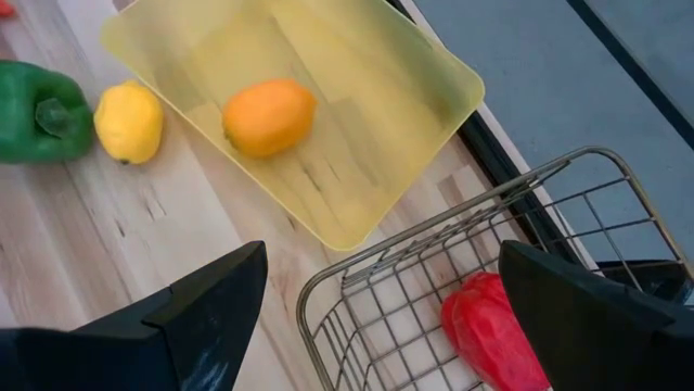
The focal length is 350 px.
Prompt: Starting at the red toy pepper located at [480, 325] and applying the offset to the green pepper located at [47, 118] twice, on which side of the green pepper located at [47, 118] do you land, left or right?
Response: Left.

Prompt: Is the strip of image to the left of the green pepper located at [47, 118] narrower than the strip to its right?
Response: Yes.

